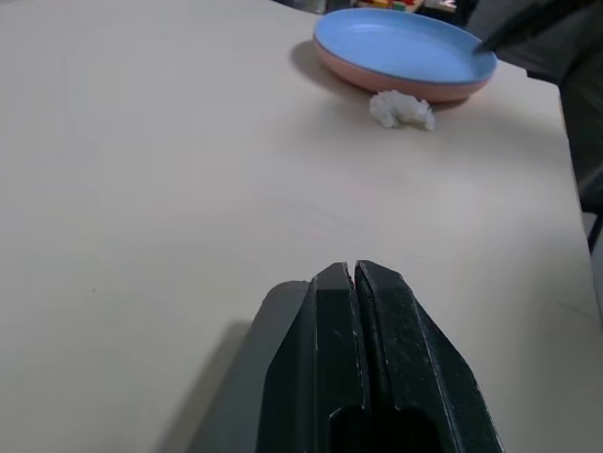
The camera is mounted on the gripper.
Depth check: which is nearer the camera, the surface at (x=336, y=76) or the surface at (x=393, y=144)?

surface at (x=393, y=144)

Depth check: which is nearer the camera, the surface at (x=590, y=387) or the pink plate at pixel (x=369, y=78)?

surface at (x=590, y=387)

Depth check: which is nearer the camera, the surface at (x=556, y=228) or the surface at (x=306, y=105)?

surface at (x=556, y=228)

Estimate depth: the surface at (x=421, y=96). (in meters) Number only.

0.392

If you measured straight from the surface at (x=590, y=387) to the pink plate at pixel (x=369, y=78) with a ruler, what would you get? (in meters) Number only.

0.293

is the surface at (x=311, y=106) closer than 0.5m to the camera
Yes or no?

Yes

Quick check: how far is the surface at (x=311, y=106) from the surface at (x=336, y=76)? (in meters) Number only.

0.078

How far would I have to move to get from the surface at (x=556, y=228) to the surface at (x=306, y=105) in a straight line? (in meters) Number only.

0.218

